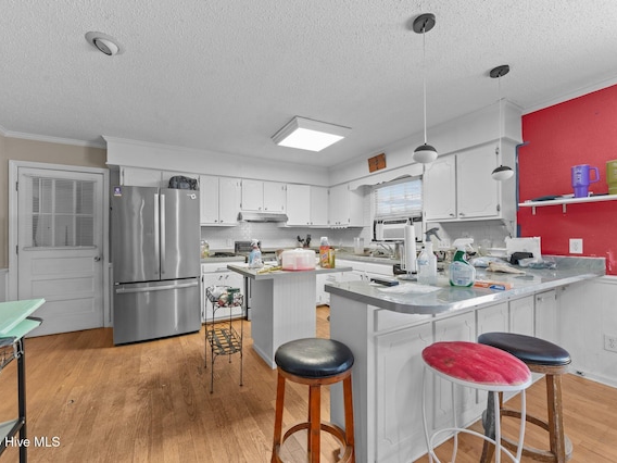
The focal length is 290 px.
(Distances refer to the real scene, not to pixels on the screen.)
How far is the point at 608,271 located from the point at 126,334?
467 centimetres

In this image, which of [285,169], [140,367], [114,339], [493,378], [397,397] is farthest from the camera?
[285,169]

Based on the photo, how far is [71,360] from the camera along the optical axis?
112 inches

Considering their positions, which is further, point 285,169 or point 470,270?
point 285,169

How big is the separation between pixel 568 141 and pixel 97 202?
5419 mm

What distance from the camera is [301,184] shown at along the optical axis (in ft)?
16.9

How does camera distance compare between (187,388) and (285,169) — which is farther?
(285,169)

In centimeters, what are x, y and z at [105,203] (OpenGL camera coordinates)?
(-280, 39, -399)

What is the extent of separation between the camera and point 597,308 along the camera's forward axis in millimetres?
2392

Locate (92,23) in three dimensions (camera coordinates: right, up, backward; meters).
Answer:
(-1.27, 1.23, -1.70)

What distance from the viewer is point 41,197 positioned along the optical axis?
12.1ft

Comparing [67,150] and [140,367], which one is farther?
[67,150]

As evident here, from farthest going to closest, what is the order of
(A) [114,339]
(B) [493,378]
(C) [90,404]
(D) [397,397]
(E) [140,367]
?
(A) [114,339]
(E) [140,367]
(C) [90,404]
(D) [397,397]
(B) [493,378]

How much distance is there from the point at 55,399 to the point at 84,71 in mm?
2482

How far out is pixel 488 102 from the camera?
279 centimetres

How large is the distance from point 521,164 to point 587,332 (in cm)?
161

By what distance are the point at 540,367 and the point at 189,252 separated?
3.46m

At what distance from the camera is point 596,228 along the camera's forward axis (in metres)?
2.41

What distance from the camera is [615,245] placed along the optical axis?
2.31 meters

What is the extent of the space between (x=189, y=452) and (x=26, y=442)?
30.9 inches

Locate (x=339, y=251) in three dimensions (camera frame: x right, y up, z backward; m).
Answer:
(0.58, -0.37, -5.39)

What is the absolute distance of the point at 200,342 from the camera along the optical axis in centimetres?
332

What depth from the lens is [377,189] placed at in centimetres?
484
